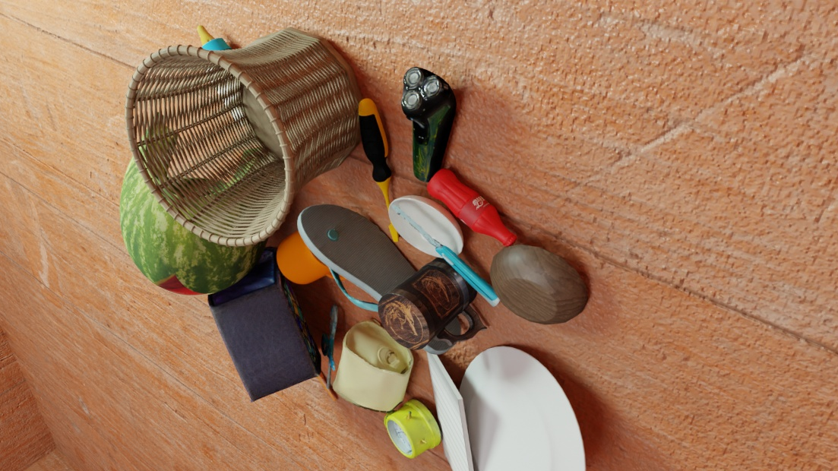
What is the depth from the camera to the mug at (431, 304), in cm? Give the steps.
Edge pixels: (395, 340), (470, 285)
Real size parallel to the image plane ≈ 11.7 cm
Size in the image = √((470 - 395)² + (340 - 285)²) = 93 px
Focal length ≈ 700 px
Depth = focal length · real size / size in the image = 700 · 11.7 / 93 = 88.1 cm
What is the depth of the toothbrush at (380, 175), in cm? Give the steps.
Edge pixels: (358, 106), (398, 235)
Real size parallel to the image plane ≈ 17.1 cm
Size in the image = √((398 - 358)² + (235 - 106)²) = 135 px
Depth = focal length · real size / size in the image = 700 · 17.1 / 135 = 88.7 cm
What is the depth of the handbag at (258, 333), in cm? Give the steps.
Edge pixels: (263, 250), (317, 376)
Real size parallel to the image plane ≈ 22.3 cm
Size in the image = √((317 - 263)² + (376 - 250)²) = 137 px
Depth = focal length · real size / size in the image = 700 · 22.3 / 137 = 113.9 cm
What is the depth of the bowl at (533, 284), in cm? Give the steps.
Edge pixels: (491, 285), (586, 285)
Real size parallel to the image plane ≈ 10.8 cm
Size in the image = 586 - 491 = 95 px
Depth = focal length · real size / size in the image = 700 · 10.8 / 95 = 79.6 cm
